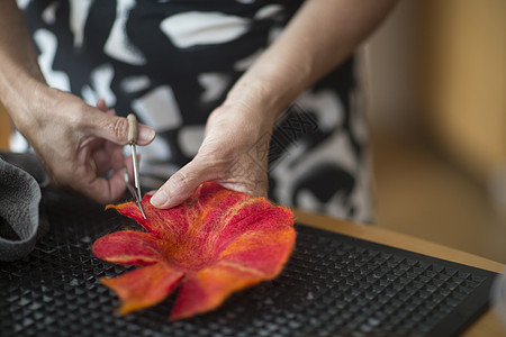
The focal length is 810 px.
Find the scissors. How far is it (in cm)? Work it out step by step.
Pixel: (134, 161)
Edges: (130, 114), (144, 218)
Size in the image = sqrt((144 - 130)^2 + (218 - 114)^2) = 105 px
Real size ≈ 10.2 cm
Distance from the camera = focal length * real size / size in the image = 810 * 10.2 / 105 = 78.7 cm
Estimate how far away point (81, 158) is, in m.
0.831
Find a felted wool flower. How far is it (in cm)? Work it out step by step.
Pixel: (198, 248)
Edges: (101, 280), (292, 228)
Size in the image = sqrt((292 - 101)^2 + (280 - 228)^2) = 198 px
Real size ≈ 17.1 cm
Distance from the camera = focal length * real size / size in the image = 810 * 17.1 / 198 = 70.0 cm
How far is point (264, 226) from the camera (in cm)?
71.9
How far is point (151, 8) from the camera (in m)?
0.945
